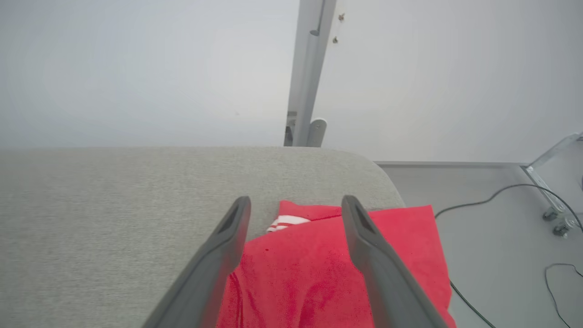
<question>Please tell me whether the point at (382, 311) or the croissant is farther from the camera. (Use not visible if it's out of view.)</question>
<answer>not visible</answer>
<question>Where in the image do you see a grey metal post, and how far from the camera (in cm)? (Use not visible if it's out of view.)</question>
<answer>(309, 73), 52 cm</answer>
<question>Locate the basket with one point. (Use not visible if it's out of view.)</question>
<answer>not visible</answer>
